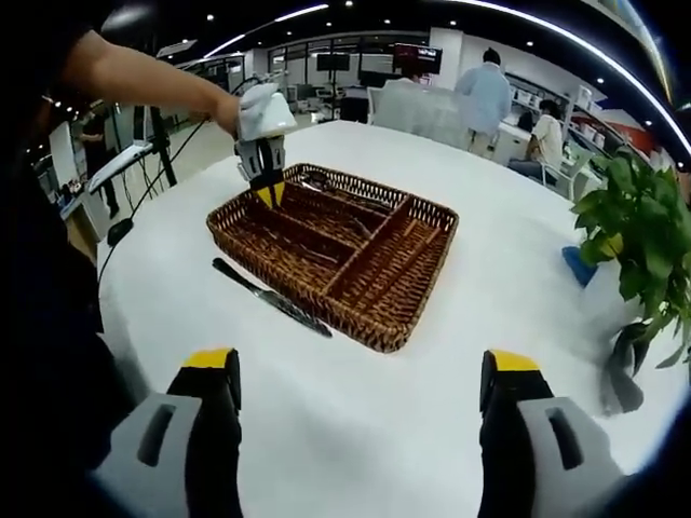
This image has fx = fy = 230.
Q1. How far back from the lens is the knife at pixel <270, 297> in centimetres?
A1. 27.4 cm

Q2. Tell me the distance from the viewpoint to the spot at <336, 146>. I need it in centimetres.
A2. 70.8 cm

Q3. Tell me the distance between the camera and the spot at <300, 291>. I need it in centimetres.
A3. 24.1 cm

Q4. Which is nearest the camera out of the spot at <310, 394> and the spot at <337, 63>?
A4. The spot at <310, 394>

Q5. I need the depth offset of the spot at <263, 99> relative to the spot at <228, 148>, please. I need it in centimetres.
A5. -268.6 cm

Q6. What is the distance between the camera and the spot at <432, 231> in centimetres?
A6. 37.4 cm

